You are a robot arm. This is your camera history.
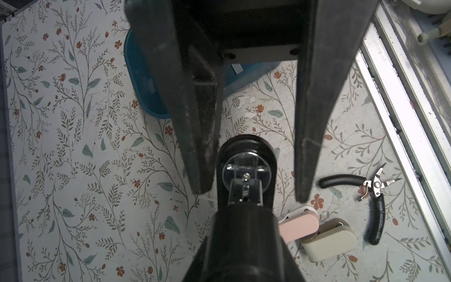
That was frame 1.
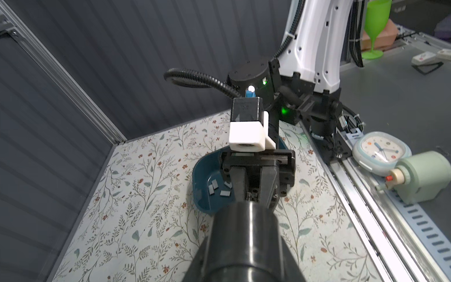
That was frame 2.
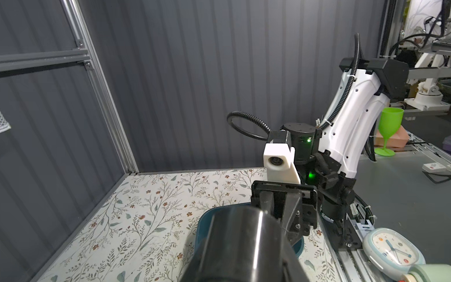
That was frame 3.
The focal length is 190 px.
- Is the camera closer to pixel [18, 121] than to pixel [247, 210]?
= Nope
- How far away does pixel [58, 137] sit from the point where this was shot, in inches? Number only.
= 24.5
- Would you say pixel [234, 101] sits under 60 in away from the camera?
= Yep
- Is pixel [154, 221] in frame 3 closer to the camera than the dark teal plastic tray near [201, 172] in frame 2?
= Nope
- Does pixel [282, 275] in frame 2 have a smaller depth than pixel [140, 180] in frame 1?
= Yep
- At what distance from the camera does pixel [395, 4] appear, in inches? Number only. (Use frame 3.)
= 21.5
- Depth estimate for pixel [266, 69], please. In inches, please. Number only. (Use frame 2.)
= 10.1
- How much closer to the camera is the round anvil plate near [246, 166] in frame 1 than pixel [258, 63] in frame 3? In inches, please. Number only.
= 22.3
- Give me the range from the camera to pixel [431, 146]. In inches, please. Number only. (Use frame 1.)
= 9.1
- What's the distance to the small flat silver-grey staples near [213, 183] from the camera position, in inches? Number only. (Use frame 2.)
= 21.1
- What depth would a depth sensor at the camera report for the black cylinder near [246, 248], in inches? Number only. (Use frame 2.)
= 2.4
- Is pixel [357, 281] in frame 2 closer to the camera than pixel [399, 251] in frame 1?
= Nope
